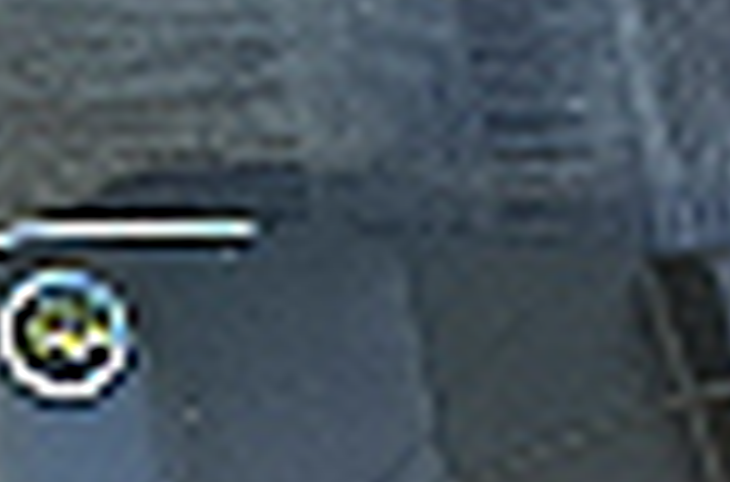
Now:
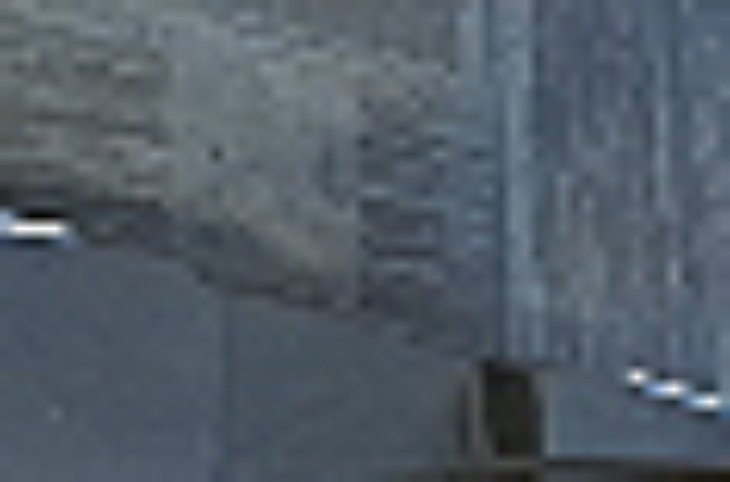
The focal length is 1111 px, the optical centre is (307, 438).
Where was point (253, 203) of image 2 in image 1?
[383, 140]
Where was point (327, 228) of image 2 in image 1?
[459, 148]
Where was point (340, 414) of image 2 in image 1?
[530, 340]
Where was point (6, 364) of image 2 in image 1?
[228, 362]
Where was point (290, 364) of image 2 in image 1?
[474, 302]
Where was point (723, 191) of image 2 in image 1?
out of view
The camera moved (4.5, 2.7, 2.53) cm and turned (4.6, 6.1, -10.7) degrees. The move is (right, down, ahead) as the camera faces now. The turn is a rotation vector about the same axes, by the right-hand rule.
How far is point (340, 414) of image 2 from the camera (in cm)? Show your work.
In image 1: (530, 340)
Lens distortion: small
Corrected for the turn = (530, 340) rotated by (-4.6, -6.1, 10.7) degrees = (415, 461)
Shift in x = 415 - 340 = 75 px
Pixels from centre = 415 - 307 = 108 px
Depth = (focal length * move right - pixels from centre * move ahead) / shift = (1111 * 4.5 - 108 * 2.53) / 75 = (4999.5 - 273.24) / 75 = 4726.26 / 75 = 63.0 cm
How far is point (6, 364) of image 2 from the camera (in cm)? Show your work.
In image 1: (228, 362)
Lens distortion: small
Corrected for the turn = (228, 362) rotated by (-4.6, -6.1, 10.7) degrees = (116, 426)
Shift in x = 116 - 6 = 110 px
Pixels from centre = 116 - 307 = -191 px
Depth = (focal length * move right - pixels from centre * move ahead) / shift = (1111 * 4.5 - (-191) * 2.53) / 110 = (4999.5 - (-483.23)) / 110 = 5482.73 / 110 = 49.8 cm
